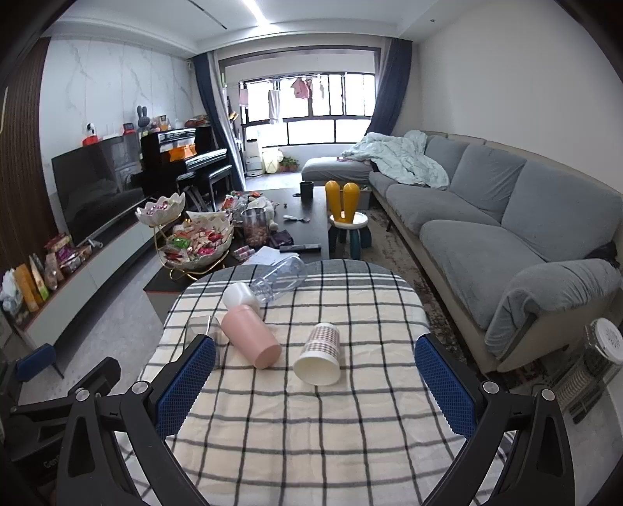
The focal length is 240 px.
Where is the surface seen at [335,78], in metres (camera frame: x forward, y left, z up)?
(3.449, -0.382, 3.567)

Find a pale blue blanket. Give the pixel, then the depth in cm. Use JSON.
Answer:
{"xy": [405, 160], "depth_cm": 196.0}

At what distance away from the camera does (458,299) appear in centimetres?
83.4

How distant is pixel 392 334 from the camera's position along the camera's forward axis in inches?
17.22

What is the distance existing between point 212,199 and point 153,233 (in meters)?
0.962

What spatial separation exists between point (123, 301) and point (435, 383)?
1.865 metres

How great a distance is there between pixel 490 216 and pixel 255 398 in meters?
1.646

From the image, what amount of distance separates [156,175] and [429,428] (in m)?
2.785

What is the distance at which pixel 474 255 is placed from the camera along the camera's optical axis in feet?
2.641

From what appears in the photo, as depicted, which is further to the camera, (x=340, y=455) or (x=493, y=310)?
(x=493, y=310)

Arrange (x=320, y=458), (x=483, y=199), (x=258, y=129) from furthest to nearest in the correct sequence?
(x=258, y=129), (x=483, y=199), (x=320, y=458)

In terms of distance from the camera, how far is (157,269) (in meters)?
1.627

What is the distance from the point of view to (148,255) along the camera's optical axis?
71.39 inches

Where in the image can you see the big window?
(308,117)

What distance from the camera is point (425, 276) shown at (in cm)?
139.6

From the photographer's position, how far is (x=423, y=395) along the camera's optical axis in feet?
1.038

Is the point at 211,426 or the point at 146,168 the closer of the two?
the point at 211,426

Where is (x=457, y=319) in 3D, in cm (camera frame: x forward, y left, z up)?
(84.4, -58.2, -20.9)

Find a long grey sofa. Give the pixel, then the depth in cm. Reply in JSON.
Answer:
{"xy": [487, 210], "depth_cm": 127.5}

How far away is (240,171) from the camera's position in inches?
125.93
